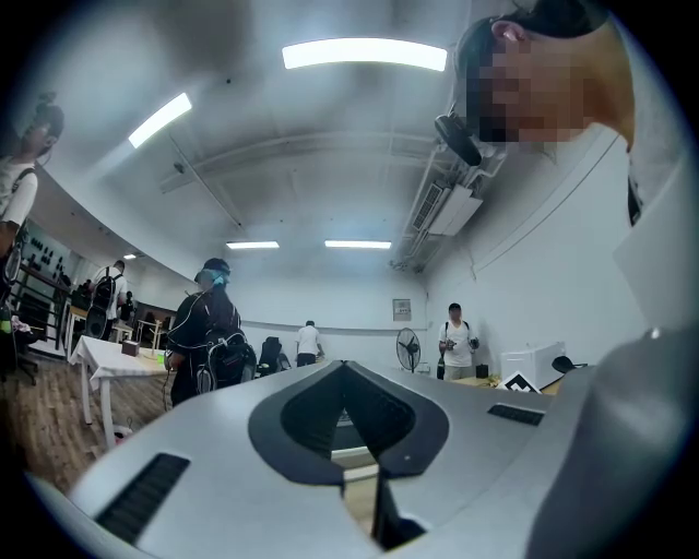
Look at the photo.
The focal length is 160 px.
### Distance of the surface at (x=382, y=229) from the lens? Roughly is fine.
340 centimeters

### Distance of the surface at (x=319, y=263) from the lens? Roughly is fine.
439 centimeters

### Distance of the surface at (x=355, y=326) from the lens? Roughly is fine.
391 centimeters

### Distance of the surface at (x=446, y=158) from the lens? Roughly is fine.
170 centimeters

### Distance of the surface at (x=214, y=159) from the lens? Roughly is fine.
176 centimeters

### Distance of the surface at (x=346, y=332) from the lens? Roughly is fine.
391 centimeters

